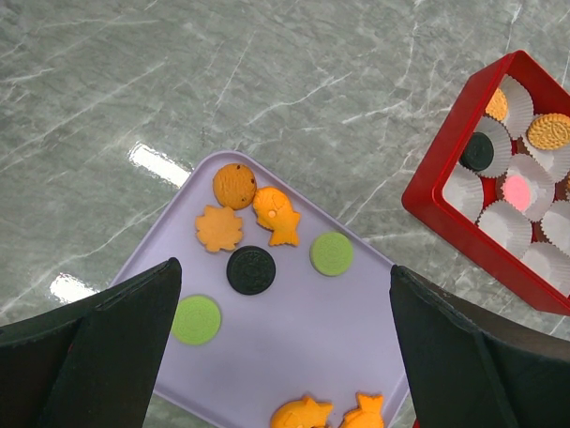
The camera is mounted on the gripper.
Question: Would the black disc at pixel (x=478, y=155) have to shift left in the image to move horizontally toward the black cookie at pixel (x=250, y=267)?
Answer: Yes.

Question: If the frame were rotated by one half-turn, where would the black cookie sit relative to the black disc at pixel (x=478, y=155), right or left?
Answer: Right.

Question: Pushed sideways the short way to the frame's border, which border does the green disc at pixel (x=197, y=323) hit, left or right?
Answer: Left.

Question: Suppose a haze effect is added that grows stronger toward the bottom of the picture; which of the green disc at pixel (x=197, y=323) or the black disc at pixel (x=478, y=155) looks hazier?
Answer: The green disc.

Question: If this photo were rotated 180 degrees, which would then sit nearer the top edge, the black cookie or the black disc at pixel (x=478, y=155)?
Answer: The black cookie.

